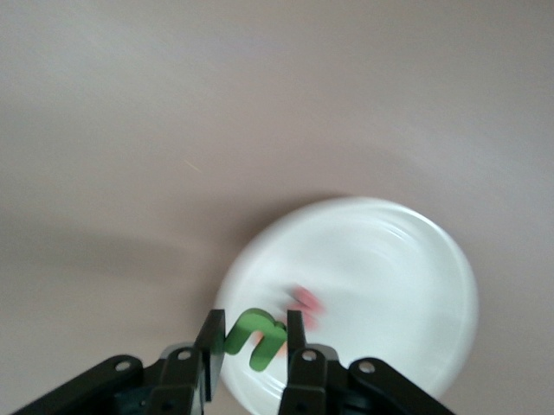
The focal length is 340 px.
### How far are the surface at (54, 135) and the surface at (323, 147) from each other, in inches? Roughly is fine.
Roughly 7 in.

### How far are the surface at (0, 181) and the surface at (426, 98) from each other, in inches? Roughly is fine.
Roughly 12 in.

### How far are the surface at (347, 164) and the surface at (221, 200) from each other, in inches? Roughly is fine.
Roughly 4 in.

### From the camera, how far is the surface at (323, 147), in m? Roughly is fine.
0.24 m, roughly.

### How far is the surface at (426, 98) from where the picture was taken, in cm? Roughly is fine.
Around 25 cm.

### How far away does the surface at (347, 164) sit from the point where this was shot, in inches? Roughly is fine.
That's 10 in.

